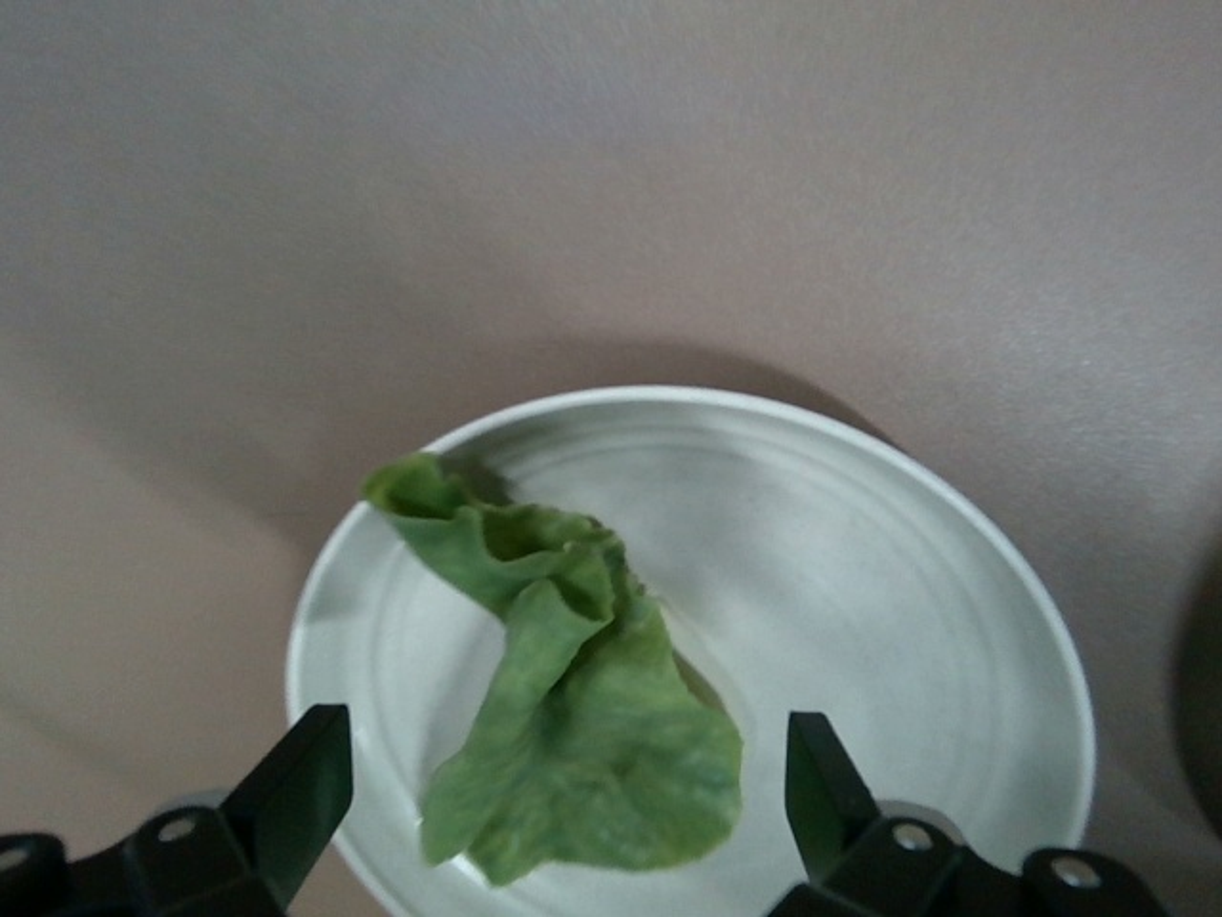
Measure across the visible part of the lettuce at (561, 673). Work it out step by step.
Real size ≈ 9.1 cm
Endpoints: (534, 504), (592, 866)
Apparent size = sqrt((592 - 534)^2 + (866 - 504)^2) = 367 px
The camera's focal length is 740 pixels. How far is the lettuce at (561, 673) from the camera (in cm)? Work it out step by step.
Distance = focal length * real size / apparent size = 740 * 9.1 / 367 = 18.3 cm
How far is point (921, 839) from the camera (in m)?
0.102
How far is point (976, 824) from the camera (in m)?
0.194
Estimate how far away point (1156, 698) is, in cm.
18.4
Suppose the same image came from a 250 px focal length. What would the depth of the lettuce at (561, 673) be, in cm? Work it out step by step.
Distance = focal length * real size / apparent size = 250 * 9.1 / 367 = 6.2 cm
